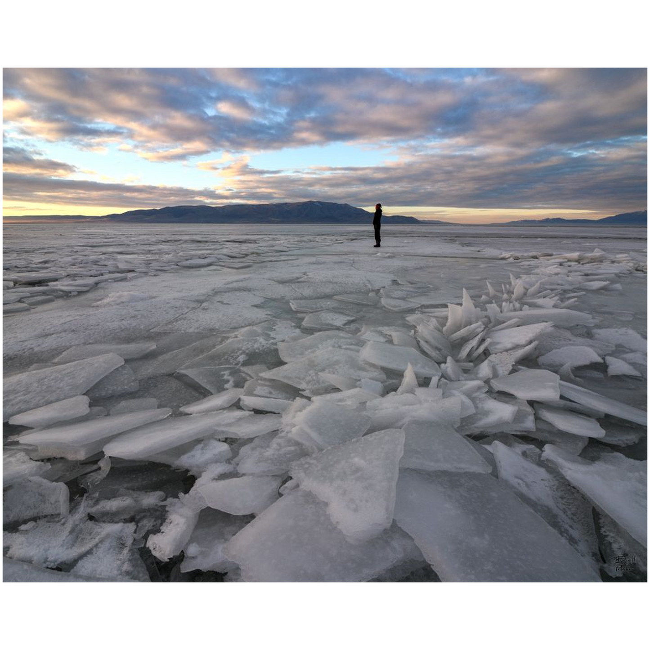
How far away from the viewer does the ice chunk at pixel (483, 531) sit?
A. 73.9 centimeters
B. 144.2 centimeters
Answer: B
